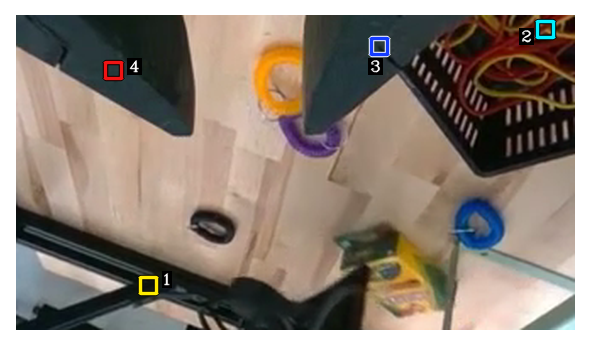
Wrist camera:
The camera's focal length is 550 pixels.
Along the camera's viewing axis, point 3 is 0.069 metres out.
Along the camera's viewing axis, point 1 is 0.704 metres out.
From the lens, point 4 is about 0.077 metres away.
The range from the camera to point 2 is 0.308 metres.
